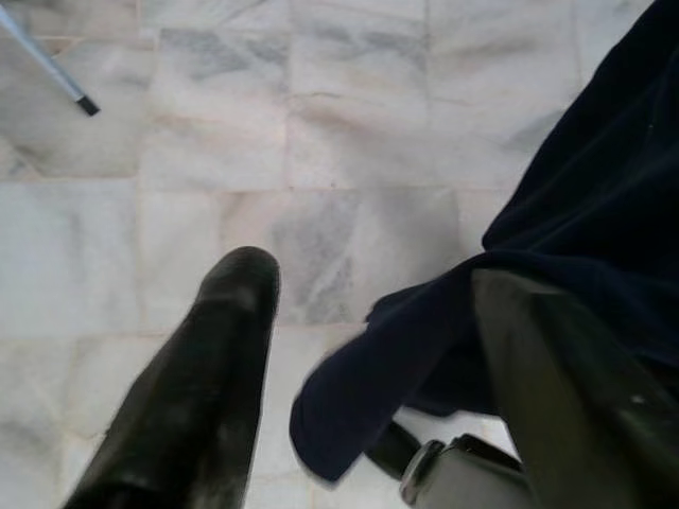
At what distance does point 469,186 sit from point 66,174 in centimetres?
75.1

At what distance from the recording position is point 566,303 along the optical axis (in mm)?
73

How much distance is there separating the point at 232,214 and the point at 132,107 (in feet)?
1.008

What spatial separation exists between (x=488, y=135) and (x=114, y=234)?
2.391ft

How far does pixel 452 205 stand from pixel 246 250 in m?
0.742

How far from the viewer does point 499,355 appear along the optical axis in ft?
0.279

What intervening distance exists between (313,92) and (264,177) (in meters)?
0.208

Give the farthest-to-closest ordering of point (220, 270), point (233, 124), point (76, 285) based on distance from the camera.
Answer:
point (233, 124) > point (76, 285) > point (220, 270)

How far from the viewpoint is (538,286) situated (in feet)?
0.267

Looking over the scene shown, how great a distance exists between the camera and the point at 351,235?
0.772 m

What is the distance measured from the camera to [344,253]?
30.03 inches

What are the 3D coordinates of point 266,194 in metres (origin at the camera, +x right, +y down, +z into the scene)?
(-0.140, -0.111, 0.787)

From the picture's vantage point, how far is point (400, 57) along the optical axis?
2.918 ft

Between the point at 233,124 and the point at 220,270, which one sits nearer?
the point at 220,270

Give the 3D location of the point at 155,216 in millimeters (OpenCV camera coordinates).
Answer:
(-336, -69, 768)

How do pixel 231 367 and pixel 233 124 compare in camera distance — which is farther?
pixel 233 124

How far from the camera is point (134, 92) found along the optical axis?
841 mm

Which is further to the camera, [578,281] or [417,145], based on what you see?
[417,145]

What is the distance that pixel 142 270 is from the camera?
742mm

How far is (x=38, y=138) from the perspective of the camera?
0.812 meters

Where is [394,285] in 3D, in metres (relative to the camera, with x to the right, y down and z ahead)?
(0.088, 0.053, 0.751)

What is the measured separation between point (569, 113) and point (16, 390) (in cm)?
84.3

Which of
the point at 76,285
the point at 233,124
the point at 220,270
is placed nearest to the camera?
the point at 220,270
